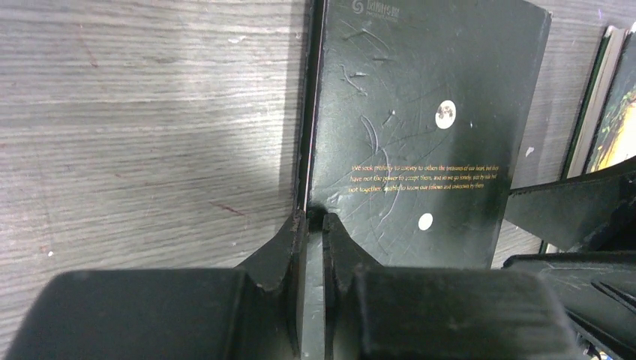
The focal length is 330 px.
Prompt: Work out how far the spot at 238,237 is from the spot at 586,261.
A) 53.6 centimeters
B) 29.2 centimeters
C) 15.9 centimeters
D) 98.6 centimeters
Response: C)

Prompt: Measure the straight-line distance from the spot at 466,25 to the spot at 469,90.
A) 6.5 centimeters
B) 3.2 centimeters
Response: B)

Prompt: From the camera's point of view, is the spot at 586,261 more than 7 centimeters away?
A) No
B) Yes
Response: B)

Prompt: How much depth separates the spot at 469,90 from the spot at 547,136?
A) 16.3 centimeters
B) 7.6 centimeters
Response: B)

